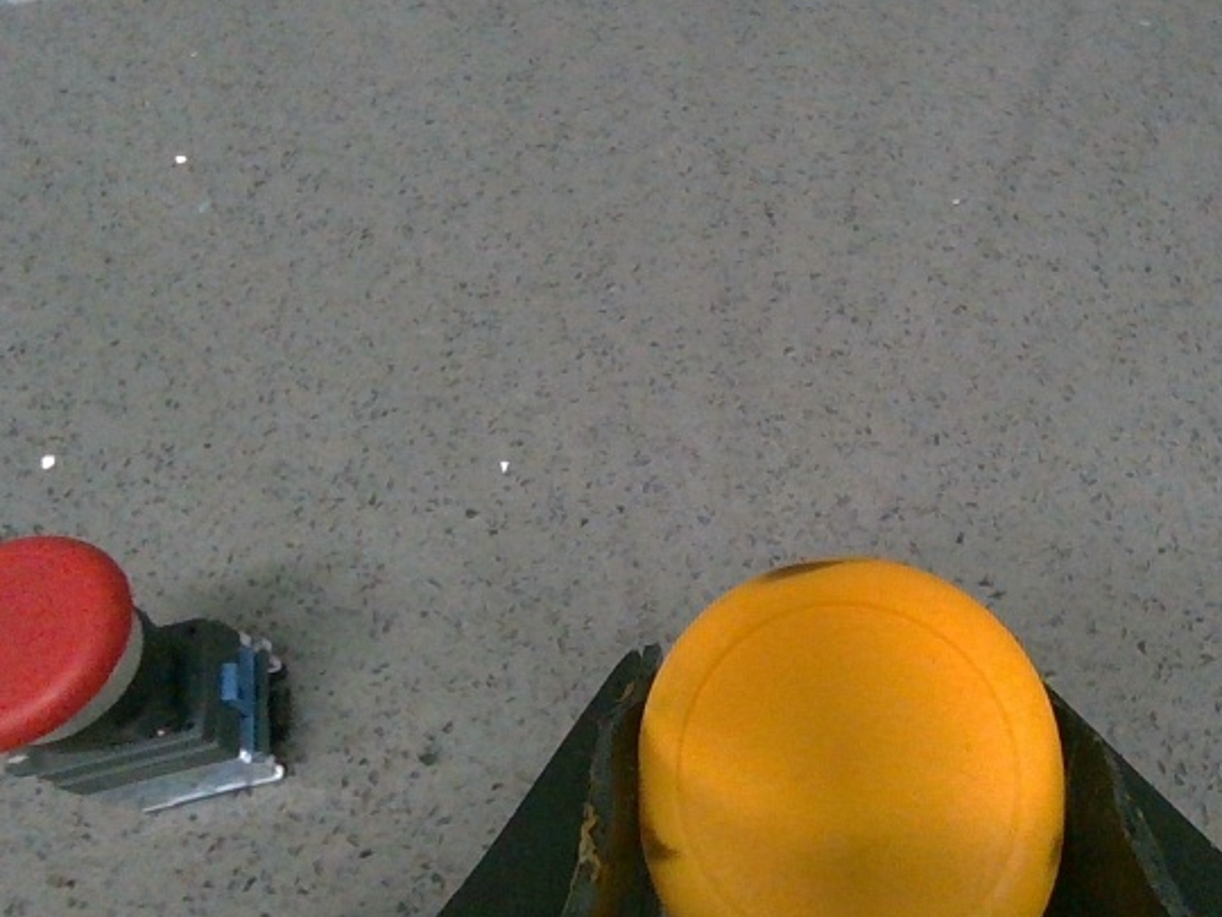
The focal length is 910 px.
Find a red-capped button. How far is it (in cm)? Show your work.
Pixel: (69, 610)
Endpoints: (66, 540), (66, 721)
Apparent size = 721 - 540 = 181 px
Actual size ~ 3.1 cm
Depth = focal length * actual size / apparent size = 910 * 3.1 / 181 = 15.6 cm
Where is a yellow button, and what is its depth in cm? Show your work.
Pixel: (852, 782)
Endpoints: (641, 783), (1062, 783)
Apparent size = 1062 - 641 = 421 px
Actual size ~ 3.5 cm
Depth = focal length * actual size / apparent size = 910 * 3.5 / 421 = 7.6 cm
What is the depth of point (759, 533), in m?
0.242
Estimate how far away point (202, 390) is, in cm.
26.3
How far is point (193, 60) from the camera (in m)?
0.348
